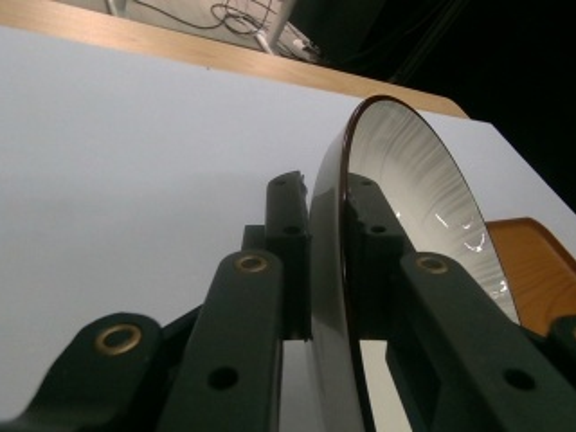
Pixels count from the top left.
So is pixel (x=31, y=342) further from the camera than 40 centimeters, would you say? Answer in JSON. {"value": false}
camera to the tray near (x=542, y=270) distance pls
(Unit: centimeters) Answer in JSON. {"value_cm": 44.7}
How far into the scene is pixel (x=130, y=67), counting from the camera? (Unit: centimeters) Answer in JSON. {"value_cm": 33.5}
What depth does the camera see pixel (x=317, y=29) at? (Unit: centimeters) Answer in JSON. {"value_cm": 216.7}
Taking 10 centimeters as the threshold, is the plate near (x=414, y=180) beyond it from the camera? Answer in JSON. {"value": true}
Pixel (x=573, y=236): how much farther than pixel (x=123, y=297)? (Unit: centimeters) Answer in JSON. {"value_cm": 36.4}
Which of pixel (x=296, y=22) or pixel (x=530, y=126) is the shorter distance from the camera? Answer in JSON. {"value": "pixel (x=530, y=126)"}
